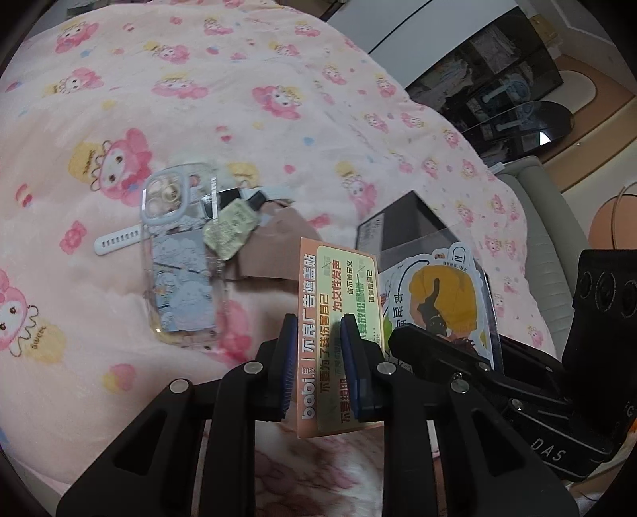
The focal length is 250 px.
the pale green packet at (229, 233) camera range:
20 cm
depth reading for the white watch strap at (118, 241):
16 cm
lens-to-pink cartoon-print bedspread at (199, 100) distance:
25 cm
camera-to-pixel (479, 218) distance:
76 cm
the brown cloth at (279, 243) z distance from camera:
21 cm
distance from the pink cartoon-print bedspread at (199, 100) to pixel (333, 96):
43 cm
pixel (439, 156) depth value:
74 cm
